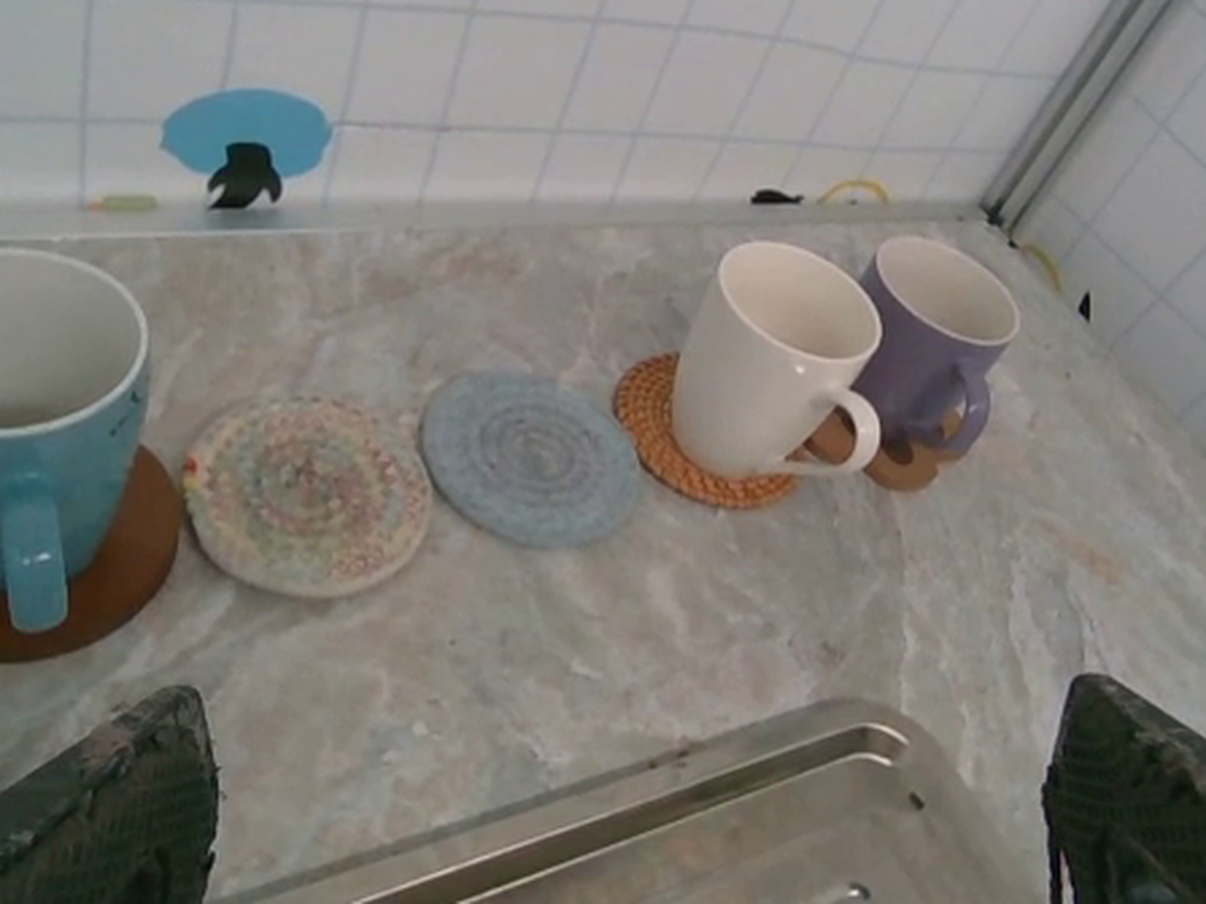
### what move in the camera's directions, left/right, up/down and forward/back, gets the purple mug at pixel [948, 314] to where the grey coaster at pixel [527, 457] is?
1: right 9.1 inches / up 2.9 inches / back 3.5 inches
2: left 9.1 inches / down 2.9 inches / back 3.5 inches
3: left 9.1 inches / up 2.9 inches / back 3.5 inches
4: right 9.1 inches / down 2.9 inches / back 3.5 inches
2: left 9.1 inches / down 2.9 inches / back 3.5 inches

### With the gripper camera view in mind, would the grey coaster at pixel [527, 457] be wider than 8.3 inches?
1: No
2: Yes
1: No

